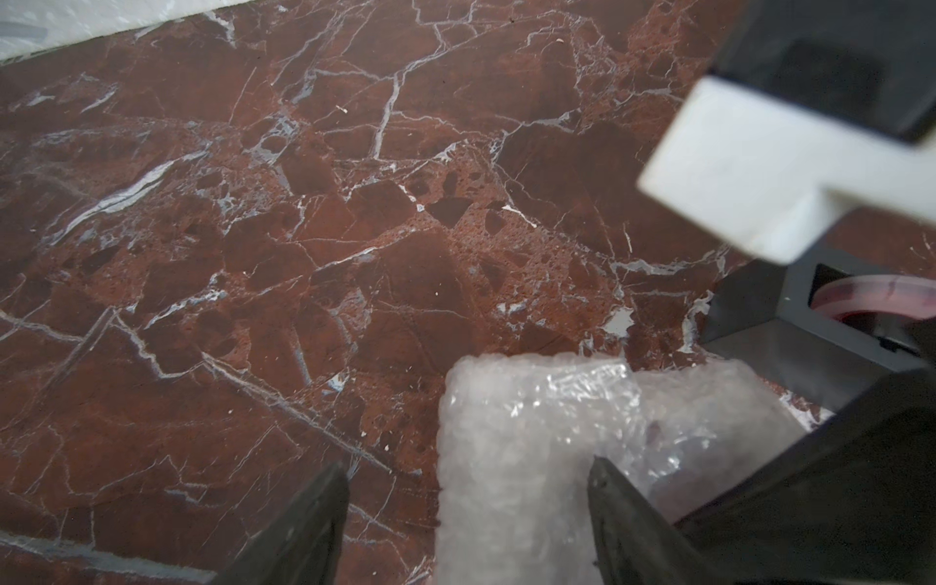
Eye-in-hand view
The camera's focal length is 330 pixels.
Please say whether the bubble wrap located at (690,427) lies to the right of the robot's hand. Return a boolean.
True
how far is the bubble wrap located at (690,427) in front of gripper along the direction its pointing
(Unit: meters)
The bubble wrap located at (690,427) is 0.008 m ahead.
